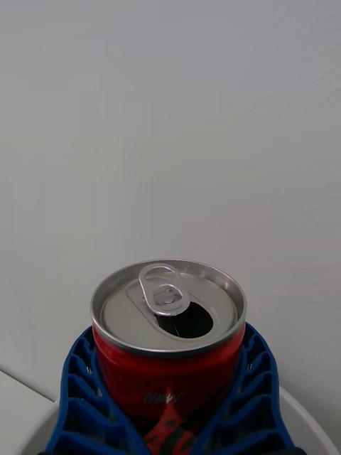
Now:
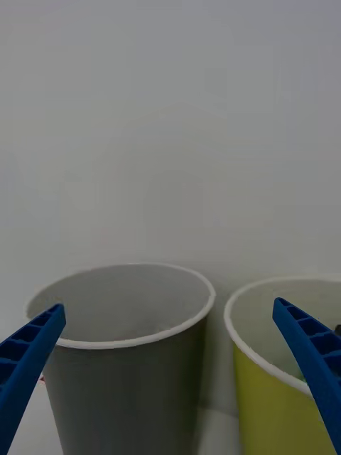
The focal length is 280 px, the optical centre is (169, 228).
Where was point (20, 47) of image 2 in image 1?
out of view
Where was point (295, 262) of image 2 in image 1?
out of view
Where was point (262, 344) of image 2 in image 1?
out of view
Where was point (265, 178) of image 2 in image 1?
out of view
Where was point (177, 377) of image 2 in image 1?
out of view
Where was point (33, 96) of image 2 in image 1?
out of view
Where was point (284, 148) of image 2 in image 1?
out of view
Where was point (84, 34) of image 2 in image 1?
out of view
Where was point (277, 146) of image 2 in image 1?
out of view
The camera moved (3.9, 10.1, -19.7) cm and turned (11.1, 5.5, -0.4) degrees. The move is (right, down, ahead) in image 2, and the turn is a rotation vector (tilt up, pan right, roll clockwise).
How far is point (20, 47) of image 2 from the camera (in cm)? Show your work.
In image 1: out of view, so can't triangulate
Depth ≈ 41.5 cm
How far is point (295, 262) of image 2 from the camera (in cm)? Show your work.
In image 1: out of view, so can't triangulate
Depth ≈ 32.9 cm
